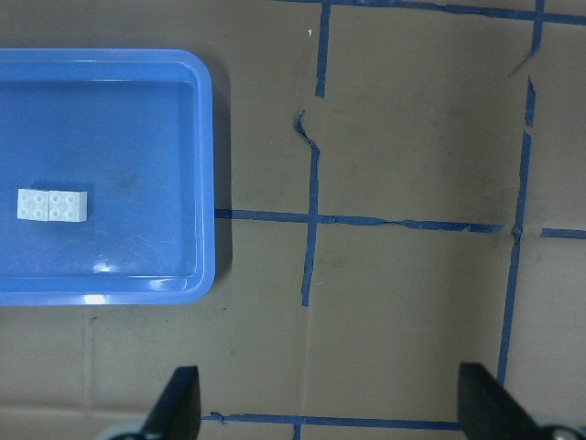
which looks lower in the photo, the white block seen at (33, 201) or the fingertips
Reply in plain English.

In the photo, the fingertips appear lower than the white block seen at (33, 201).

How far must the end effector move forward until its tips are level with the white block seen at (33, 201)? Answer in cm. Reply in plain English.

Measured along the approach axis, the fingertips are short of the white block seen at (33, 201) by 29.9 centimetres.

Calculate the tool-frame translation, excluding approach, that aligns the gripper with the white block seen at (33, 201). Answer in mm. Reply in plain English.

To center the white block seen at (33, 201) on the tool axis, the gripper moves 292 millimetres to the left and 45 millimetres up.

